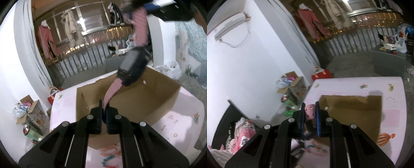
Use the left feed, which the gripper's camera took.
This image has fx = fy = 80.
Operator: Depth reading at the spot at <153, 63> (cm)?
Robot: 136 cm
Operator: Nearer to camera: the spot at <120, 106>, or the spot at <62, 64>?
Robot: The spot at <120, 106>
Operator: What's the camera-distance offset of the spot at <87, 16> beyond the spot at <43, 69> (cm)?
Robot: 67 cm
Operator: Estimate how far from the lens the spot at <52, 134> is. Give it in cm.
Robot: 5 cm
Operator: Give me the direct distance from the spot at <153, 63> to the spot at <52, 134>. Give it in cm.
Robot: 174 cm
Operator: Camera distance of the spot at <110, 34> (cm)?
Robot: 196 cm
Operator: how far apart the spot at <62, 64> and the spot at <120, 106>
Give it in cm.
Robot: 229 cm
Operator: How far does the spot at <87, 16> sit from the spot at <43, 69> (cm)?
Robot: 193 cm
